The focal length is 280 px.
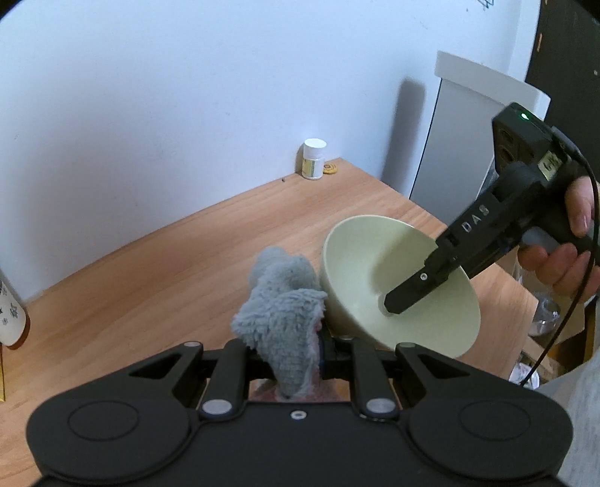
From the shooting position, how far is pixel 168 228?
0.401 metres

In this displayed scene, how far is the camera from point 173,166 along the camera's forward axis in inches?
13.93

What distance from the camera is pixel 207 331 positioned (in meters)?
0.296

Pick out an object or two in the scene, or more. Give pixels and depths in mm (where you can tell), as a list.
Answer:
- pale green bowl (375, 262)
- wooden table (188, 262): 361 mm
- fluffy grey cloth (279, 300): 111 mm

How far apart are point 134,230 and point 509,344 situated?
1.821 ft

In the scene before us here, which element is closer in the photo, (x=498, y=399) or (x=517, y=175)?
(x=498, y=399)

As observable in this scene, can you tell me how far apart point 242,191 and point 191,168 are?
114 millimetres

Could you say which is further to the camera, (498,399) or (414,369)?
(414,369)

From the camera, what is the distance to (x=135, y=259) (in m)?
0.354

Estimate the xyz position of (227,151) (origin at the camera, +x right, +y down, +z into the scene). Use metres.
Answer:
(-0.115, -0.160, 0.401)

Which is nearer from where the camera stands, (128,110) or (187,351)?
(187,351)

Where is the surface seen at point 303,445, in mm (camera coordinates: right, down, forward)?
(0, 38, 48)

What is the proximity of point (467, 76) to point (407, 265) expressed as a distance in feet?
1.521

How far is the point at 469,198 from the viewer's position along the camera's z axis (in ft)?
1.752

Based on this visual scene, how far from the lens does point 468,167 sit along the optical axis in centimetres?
50.2

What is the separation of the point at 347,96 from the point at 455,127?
23.5 cm

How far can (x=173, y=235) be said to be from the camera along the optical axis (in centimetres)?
39.3

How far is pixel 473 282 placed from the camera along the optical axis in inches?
14.35
